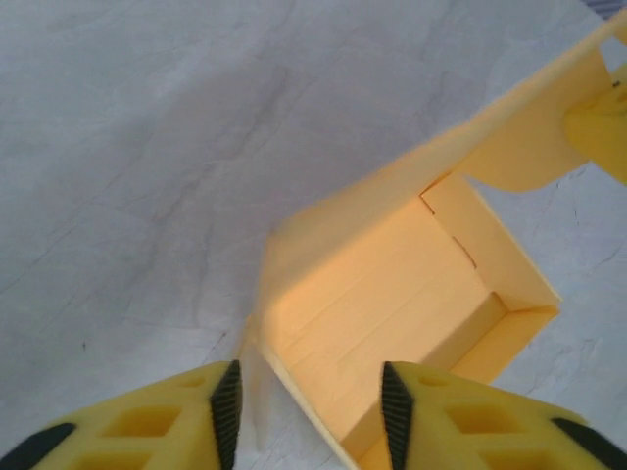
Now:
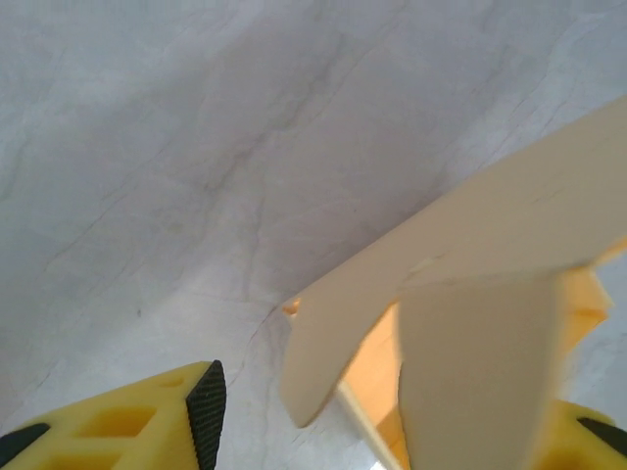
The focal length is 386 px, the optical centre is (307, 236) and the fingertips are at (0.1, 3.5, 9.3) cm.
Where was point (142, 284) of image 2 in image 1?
[88, 316]
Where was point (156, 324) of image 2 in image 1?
[101, 357]
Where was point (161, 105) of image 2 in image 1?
[109, 142]
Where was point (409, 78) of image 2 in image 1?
[353, 106]
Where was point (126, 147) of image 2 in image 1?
[74, 184]
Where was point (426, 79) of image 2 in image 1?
[370, 106]
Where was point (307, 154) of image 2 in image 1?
[254, 180]
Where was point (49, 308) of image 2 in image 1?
out of view
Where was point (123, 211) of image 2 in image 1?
[70, 244]
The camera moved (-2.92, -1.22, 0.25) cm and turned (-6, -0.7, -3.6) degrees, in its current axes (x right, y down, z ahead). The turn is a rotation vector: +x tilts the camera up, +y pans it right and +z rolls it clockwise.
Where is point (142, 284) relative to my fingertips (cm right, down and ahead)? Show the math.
Match in image 1: (88, 316)
Lens distortion: small
Without the rotation = (88, 316) rotated by (6, 0.7, 3.6) degrees = (94, 261)
Disparity in x = 94 - 142 = -48 px
Pixels from centre = 94 - 307 = -213 px
Depth = (focal length × move right - pixels from centre × move ahead) / disparity = (386 × (-2.92) - (-213) × 0.25) / (-48) = (-1127.12 - (-53.25)) / (-48) = -1073.87 / (-48) = 22.4 cm
Right of the camera = (x - centre x) × depth / focal length = (142 - 307) × 22.4 / 386 = -9.6 cm
Down from the camera = (y - centre y) × depth / focal length = (284 - 236) × 22.4 / 386 = 2.8 cm
From the fingertips = (right, down, depth) - fingertips = (-9.6, 2.8, 22.4) - (0.1, 3.5, 9.3) = (-9.7, -0.7, 13.1) cm
Would the fingertips close on that exact spot? no
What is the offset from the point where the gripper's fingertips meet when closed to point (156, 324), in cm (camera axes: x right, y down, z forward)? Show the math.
Match in image 1: (101, 357)
Lens distortion: small
Without the rotation = (101, 357) rotated by (6, 0.7, 3.6) degrees = (106, 301)
Disparity in x = 106 - 156 = -50 px
Pixels from centre = 106 - 307 = -201 px
Depth = (focal length × move right - pixels from centre × move ahead) / disparity = (386 × (-2.92) - (-201) × 0.25) / (-50) = (-1127.12 - (-50.25)) / (-50) = -1076.87 / (-50) = 21.5 cm
Right of the camera ≈ -8.6 cm
Down from the camera ≈ 5.0 cm
From the fingertips = (right, down, depth) - fingertips = (-8.6, 5.0, 21.5) - (0.1, 3.5, 9.3) = (-8.7, 1.5, 12.2) cm
Would the fingertips close on that exact spot? no
